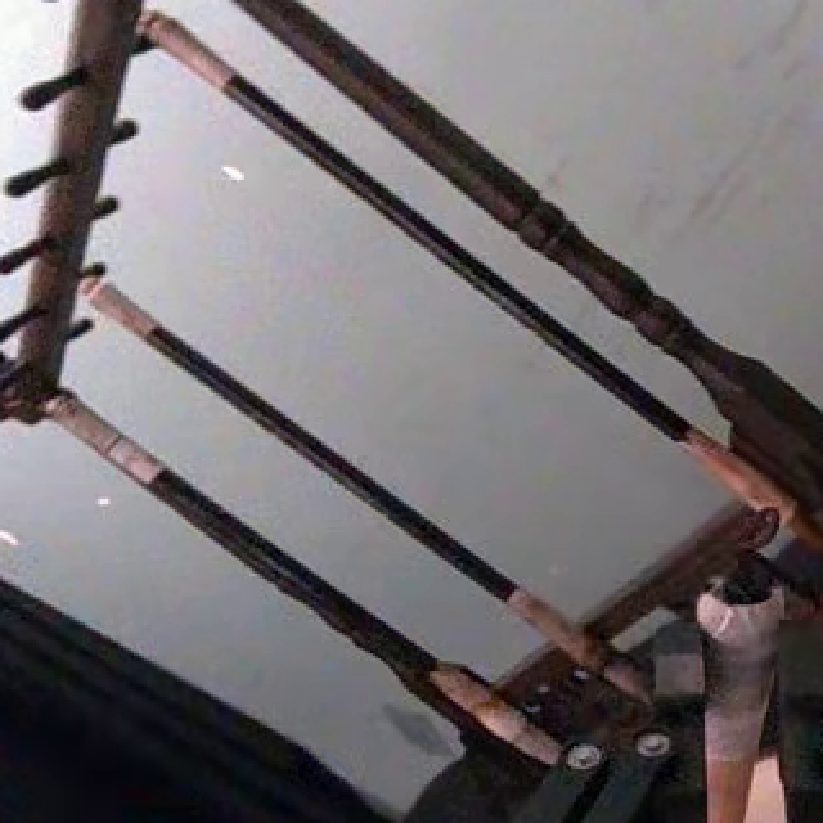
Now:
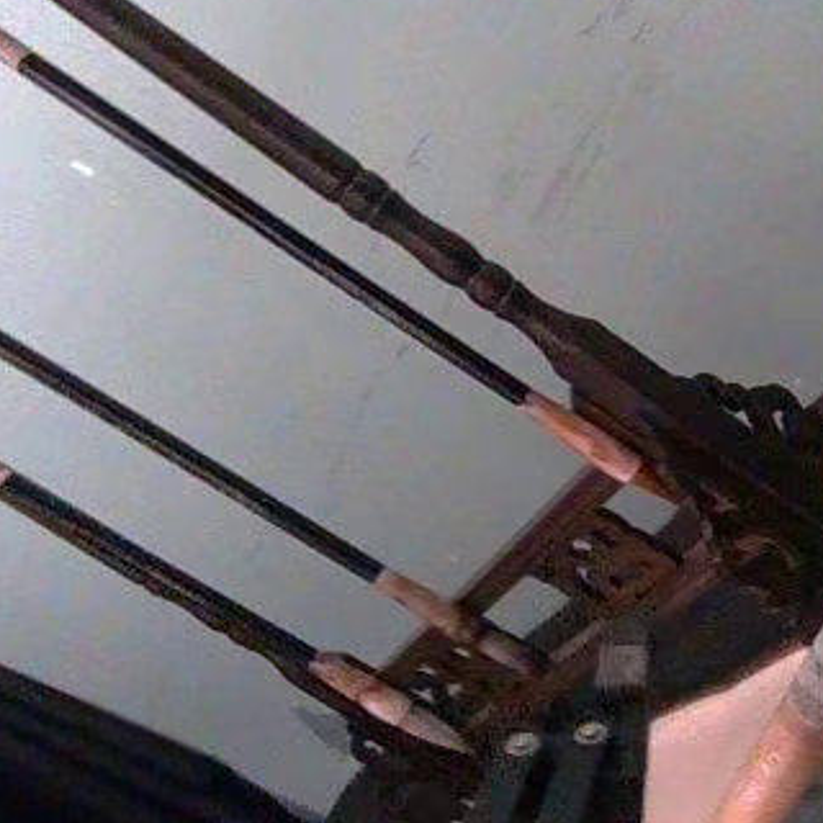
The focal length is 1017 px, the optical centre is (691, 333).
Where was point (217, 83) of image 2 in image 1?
[409, 110]
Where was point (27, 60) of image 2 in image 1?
[232, 81]
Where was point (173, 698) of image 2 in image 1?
[272, 687]
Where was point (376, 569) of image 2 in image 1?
[509, 589]
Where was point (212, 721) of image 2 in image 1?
[307, 713]
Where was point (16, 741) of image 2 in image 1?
[124, 716]
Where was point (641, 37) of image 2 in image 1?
[797, 71]
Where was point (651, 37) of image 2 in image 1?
[808, 72]
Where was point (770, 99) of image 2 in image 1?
out of view
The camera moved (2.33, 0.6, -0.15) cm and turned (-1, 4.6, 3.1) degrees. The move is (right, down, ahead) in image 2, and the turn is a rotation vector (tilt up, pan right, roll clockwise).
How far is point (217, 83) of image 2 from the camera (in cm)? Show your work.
In image 1: (409, 110)
Lens distortion: small
Corrected for the turn = (409, 110) rotated by (1, -4.6, -3.1) degrees = (305, 103)
Shift in x = 305 - 217 = 88 px
Pixels from centre = 305 - 691 = -386 px
Depth = (focal length * move right - pixels from centre * move ahead) / shift = (1017 * 2.33 - (-386) * (-0.15)) / 88 = (2369.61 - 57.9) / 88 = 2311.71 / 88 = 26.3 cm
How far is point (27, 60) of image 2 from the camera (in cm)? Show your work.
In image 1: (232, 81)
Lens distortion: too large to triangulate
Estimated depth ≈ 25.4 cm
